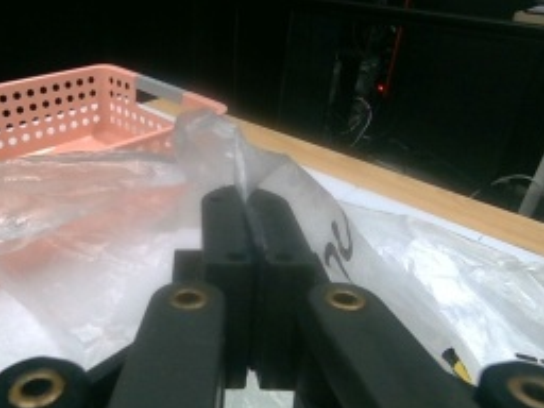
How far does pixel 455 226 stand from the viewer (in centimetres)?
44.6

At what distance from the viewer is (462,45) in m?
1.733

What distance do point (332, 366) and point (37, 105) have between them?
50.6 cm

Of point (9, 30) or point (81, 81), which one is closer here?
point (81, 81)

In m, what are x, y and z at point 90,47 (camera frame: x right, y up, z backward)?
(-0.481, 0.415, -1.172)

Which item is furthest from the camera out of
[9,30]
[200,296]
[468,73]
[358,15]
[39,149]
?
[468,73]

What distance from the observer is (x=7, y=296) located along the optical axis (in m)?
0.301

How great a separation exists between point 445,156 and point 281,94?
0.684 meters

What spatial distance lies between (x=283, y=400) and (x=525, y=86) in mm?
1613

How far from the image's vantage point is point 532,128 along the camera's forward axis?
1589 millimetres

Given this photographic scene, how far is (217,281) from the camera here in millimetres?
79

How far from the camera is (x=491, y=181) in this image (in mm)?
1718

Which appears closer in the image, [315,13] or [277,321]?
[277,321]

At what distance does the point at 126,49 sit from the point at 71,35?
19.4 cm

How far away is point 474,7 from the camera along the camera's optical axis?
68.08 inches

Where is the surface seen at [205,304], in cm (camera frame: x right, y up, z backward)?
(-1.0, -1.5, -6.9)

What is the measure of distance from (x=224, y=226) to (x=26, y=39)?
114.2 centimetres

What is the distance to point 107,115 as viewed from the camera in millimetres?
538

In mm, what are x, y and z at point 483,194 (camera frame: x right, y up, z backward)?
(732, 32, -1752)

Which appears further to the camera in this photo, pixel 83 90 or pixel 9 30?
pixel 9 30

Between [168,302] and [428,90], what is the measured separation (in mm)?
1955

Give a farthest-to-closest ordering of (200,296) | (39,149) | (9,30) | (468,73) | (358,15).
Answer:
(468,73) > (358,15) > (9,30) > (39,149) > (200,296)

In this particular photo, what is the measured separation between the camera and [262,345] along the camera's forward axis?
0.266 ft
